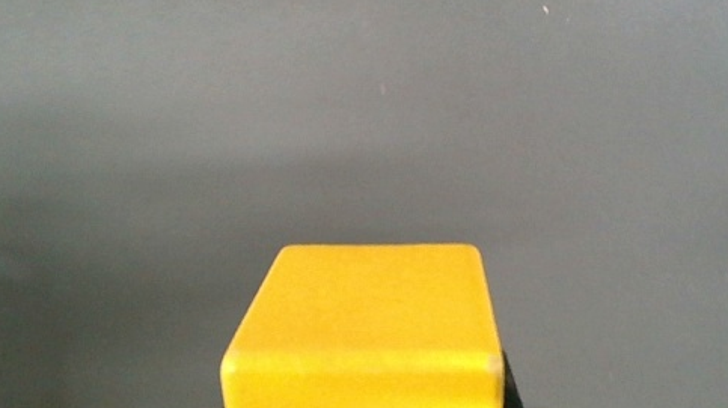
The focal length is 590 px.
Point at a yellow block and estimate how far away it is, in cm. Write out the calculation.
Location: (362, 372)
Edge pixels: (223, 392), (502, 392)
Span in pixels = 502 - 223 = 279 px
Real span ~ 4.8 cm
Depth = focal length * real span / span in pixels = 590 * 4.8 / 279 = 10.2 cm
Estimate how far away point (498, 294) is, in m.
0.466
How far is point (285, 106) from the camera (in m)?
0.449
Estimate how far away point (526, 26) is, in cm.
40.9
